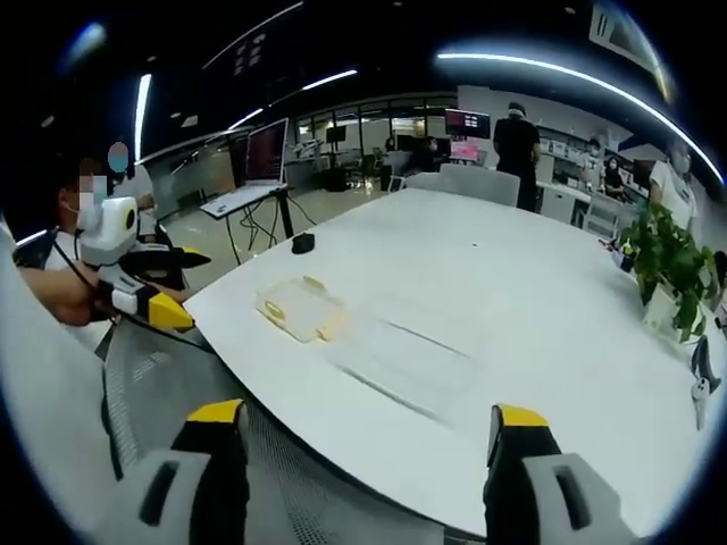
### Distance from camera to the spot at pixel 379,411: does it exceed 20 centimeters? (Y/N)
Y.

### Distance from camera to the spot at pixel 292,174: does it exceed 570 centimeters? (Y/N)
N.

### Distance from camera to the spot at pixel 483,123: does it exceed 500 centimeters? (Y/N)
N.

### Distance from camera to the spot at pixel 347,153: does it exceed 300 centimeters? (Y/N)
Y.

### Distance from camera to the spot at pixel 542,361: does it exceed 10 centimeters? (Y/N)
Y.

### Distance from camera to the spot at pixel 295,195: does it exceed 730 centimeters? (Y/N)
N.

